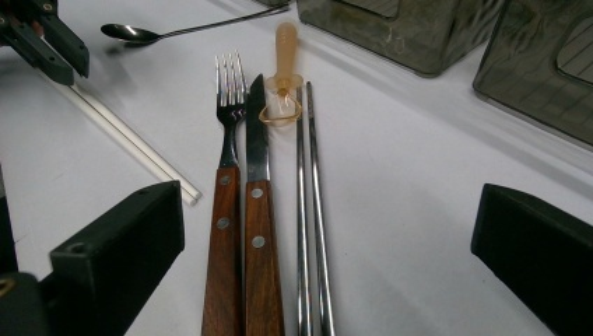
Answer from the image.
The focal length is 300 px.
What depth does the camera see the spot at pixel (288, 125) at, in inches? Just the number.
7.7

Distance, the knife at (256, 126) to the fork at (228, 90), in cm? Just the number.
5.7

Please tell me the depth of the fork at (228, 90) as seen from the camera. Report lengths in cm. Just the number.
22.9

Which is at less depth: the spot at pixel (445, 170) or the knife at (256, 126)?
spot at pixel (445, 170)

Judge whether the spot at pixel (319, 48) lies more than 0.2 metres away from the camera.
yes

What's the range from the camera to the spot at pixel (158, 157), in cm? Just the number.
19.5

